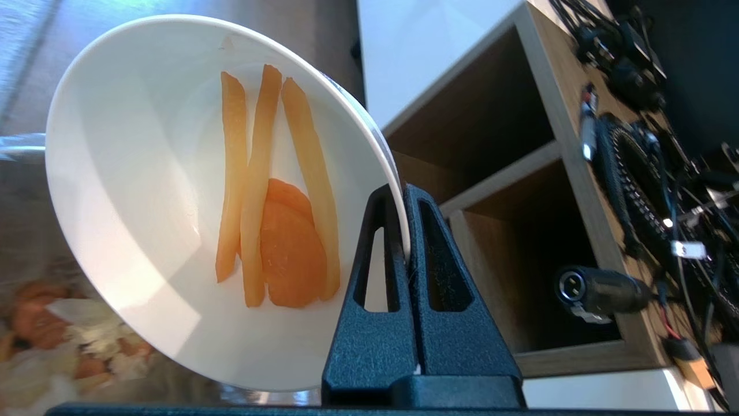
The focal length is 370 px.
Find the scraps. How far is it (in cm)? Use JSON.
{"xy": [277, 231], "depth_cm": 14.5}
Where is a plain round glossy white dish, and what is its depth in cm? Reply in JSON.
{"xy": [144, 196], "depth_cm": 14.0}
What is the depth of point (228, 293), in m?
0.154
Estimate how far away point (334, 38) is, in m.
0.975
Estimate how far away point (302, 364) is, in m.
0.138
